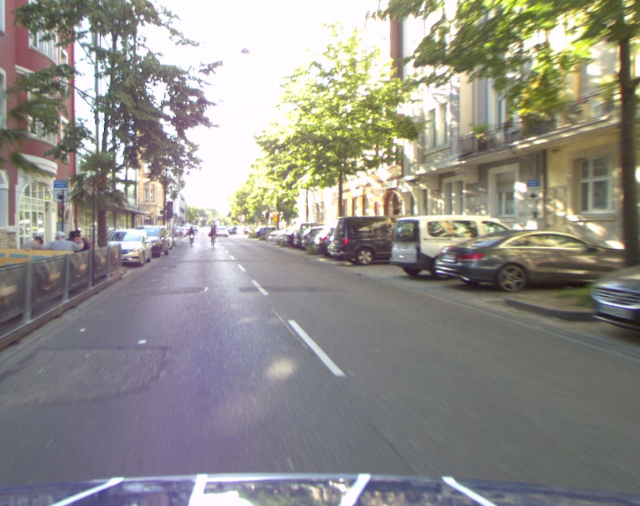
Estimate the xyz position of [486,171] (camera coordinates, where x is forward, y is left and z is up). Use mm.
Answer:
(23581, -6884, 3634)

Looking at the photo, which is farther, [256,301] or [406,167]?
[406,167]

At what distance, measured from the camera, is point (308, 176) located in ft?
99.0

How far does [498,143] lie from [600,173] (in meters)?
5.22

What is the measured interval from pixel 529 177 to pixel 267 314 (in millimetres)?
15103

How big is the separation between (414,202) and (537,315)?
2285cm

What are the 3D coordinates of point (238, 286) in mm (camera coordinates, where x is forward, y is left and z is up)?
(13021, 2350, -932)

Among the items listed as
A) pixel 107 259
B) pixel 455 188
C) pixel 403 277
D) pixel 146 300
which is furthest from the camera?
pixel 455 188

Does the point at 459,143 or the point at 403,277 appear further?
the point at 459,143

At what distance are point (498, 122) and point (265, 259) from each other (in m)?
11.7

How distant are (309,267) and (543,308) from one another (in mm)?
10406

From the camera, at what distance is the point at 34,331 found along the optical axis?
20.8 ft

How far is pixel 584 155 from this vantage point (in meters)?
18.2

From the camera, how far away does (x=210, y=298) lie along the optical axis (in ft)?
36.0

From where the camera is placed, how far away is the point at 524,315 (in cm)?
977

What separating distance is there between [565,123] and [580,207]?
2.95m

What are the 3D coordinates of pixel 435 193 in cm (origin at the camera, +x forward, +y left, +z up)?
(2824, -576, 327)

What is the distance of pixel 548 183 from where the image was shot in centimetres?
1969

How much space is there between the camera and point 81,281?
358 inches

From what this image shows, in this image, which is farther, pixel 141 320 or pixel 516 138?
pixel 516 138

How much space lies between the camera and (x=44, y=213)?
19.2 metres

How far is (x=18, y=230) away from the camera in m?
16.3

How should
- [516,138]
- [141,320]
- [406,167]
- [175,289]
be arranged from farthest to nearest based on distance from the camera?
[406,167], [516,138], [175,289], [141,320]
